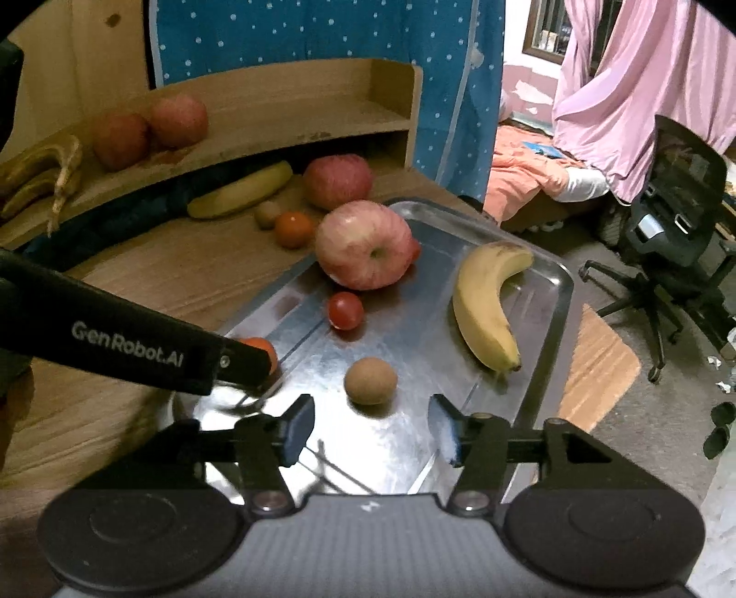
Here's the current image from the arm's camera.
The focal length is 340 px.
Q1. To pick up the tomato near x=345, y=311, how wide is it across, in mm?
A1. 24mm

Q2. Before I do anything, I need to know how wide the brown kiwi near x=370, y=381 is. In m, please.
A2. 0.029m

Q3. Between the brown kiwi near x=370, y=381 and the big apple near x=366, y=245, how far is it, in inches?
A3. 3.4in

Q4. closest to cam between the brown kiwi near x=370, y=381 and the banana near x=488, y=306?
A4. The brown kiwi

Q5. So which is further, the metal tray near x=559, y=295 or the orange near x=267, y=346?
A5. The metal tray

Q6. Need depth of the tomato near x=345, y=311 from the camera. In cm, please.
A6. 21.4cm

